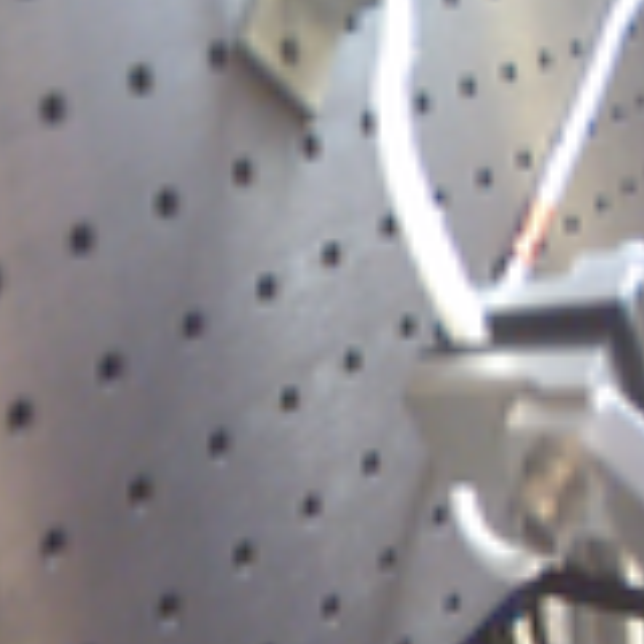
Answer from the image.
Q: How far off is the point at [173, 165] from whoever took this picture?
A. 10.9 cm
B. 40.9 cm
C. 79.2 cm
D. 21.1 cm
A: D
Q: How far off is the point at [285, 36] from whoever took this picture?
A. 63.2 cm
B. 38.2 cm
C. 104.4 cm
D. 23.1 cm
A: D
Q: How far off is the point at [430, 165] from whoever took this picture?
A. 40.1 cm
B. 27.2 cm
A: B
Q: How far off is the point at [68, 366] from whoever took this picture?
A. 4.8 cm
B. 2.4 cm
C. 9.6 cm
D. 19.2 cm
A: D
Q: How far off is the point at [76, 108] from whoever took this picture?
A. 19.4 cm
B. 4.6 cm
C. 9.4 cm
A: A
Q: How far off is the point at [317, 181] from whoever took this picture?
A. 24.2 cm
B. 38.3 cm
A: A
